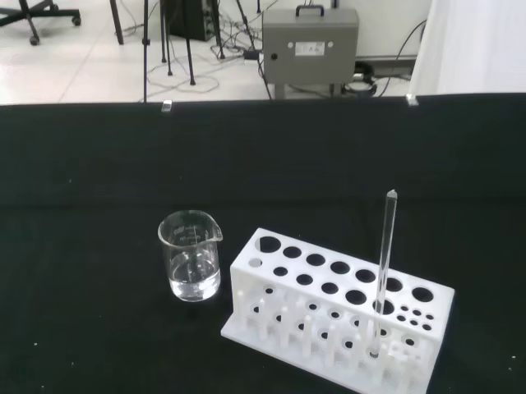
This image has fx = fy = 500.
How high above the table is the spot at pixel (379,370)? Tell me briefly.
It's 3.1 cm up.
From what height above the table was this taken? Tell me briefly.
The camera is at 49.0 cm.
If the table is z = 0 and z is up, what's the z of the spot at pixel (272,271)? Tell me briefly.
It's 8.8 cm up.
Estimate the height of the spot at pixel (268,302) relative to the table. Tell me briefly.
Its height is 4.7 cm.
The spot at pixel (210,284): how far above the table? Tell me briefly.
Its height is 2.1 cm.
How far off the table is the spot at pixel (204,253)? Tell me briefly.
Its height is 7.3 cm.
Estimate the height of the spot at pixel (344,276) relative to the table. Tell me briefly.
Its height is 8.9 cm.
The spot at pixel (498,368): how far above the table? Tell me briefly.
It's 0.0 cm up.
